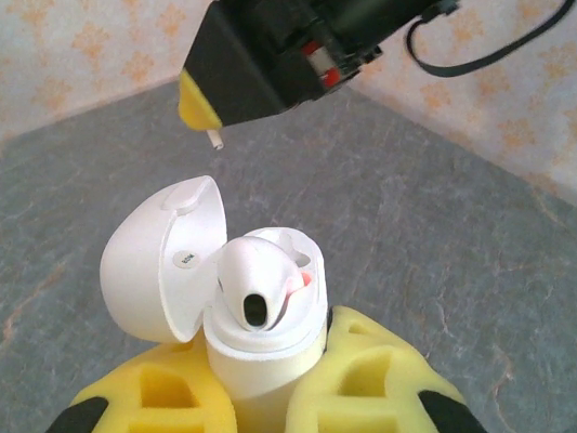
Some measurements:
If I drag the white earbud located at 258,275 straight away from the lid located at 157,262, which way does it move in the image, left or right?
Right

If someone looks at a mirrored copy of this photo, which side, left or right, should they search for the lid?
Right

